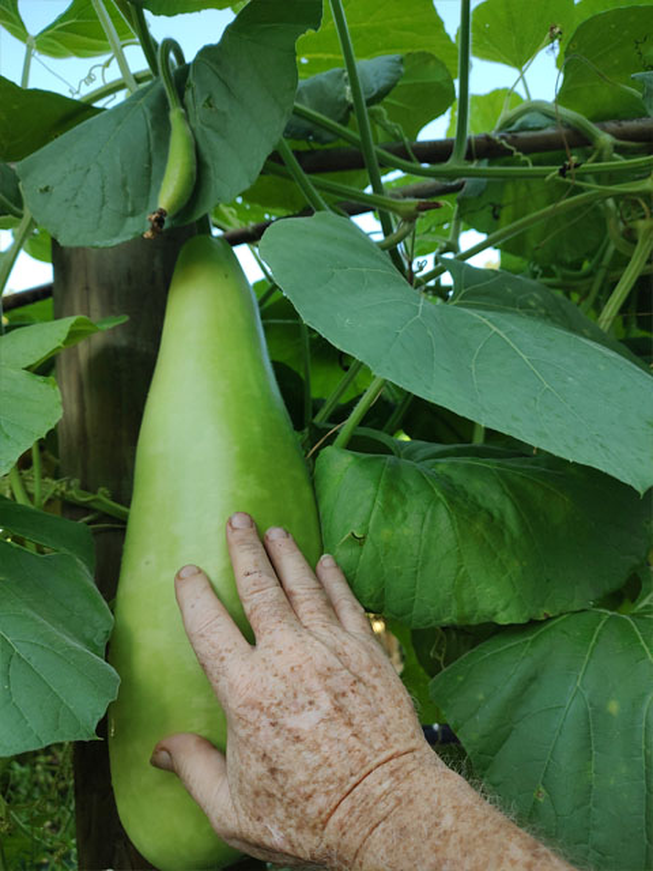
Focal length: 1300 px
For a two-finger grasp, how wide is the large green bottle gourd @ [185, 524]? [inches] Answer: ~4.8 inches
Sanity check: how long is the large green bottle gourd @ [185, 524] really? [inches] Answer: ~15.7 inches
depth of the large green bottle gourd @ [185, 524]
[inches] Answer: ~32.7 inches
